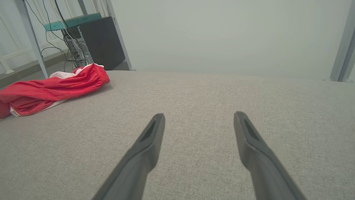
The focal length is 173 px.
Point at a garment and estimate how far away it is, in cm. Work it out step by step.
Position in the image: (47, 91)
Opposite edges: (43, 79), (50, 107)
Size in pixels = sqrt((50 - 43)**2 + (107 - 79)**2) = 29 px
Physical size ~ 6.7 cm
Distance = focal length * physical size / size in pixels = 173 * 6.7 / 29 = 40.0 cm
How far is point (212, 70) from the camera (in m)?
0.819
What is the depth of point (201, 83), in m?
0.426
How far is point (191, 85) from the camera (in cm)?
42.6
